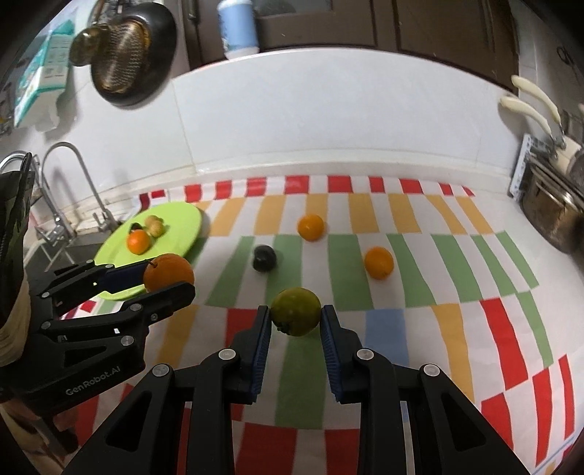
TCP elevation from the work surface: 7.0 cm
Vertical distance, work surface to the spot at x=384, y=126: 10.5 cm
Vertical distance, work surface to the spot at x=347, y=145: 6.7 cm
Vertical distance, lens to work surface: 18.5 cm
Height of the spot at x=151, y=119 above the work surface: 18.0 cm
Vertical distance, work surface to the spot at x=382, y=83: 18.5 cm
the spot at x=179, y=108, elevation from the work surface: 18.2 cm
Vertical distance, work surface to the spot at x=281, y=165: 3.9 cm
